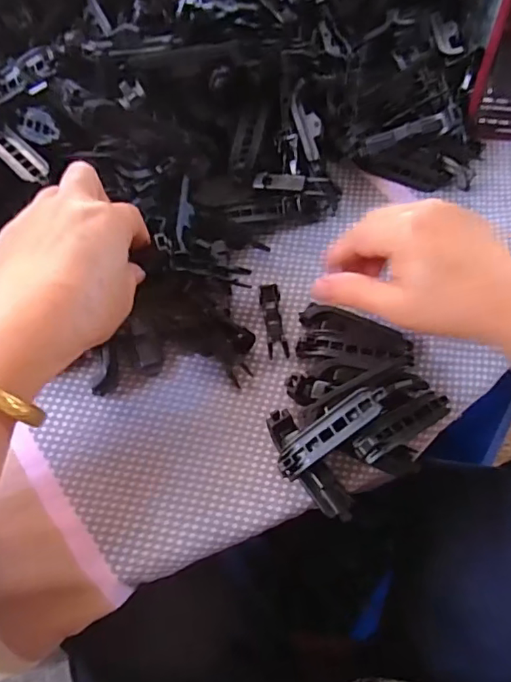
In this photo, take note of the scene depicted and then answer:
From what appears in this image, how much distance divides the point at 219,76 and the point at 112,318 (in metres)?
0.193

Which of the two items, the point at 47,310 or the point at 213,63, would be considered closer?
the point at 47,310

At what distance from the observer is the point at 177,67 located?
0.368 metres

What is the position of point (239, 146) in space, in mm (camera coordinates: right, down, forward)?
(-11, -137, 383)

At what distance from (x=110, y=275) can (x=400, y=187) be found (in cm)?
25.4

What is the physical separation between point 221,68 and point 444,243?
19.5 centimetres

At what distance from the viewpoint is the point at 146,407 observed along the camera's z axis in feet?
1.072

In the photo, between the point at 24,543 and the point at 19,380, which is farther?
the point at 24,543

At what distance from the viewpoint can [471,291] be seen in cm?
27.4

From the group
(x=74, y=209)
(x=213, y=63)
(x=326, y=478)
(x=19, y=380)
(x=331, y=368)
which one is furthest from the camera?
(x=213, y=63)

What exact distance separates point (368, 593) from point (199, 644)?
156 mm

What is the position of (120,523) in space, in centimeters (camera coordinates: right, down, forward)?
(-7.9, 10.8, 29.3)

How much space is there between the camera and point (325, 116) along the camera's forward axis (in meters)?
0.406

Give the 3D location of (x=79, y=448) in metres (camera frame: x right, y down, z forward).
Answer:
(-0.109, 0.068, 0.314)

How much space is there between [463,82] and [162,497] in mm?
387

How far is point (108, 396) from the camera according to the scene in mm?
329

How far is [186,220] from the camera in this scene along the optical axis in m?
0.368

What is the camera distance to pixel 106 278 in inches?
10.32

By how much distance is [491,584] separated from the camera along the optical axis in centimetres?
37.5

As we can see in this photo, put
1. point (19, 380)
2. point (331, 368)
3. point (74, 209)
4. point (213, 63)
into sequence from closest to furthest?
point (19, 380) < point (74, 209) < point (331, 368) < point (213, 63)

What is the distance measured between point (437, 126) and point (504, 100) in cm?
7.1

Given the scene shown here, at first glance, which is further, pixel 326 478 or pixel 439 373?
pixel 439 373

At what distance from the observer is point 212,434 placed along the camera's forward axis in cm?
32.0
